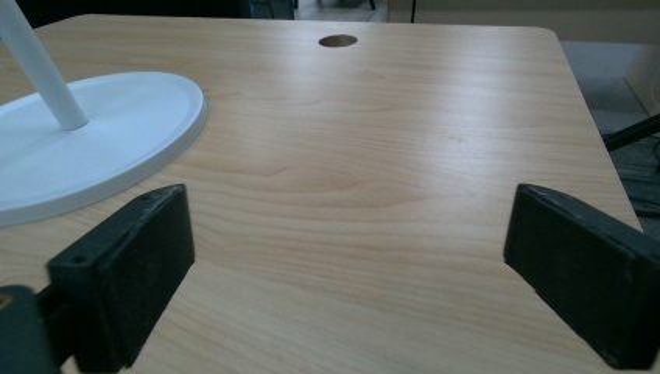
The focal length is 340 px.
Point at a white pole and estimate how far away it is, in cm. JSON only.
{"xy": [44, 70], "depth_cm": 24.3}
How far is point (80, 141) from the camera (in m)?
0.26
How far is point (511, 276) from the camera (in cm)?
15.6
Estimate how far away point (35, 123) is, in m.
0.28
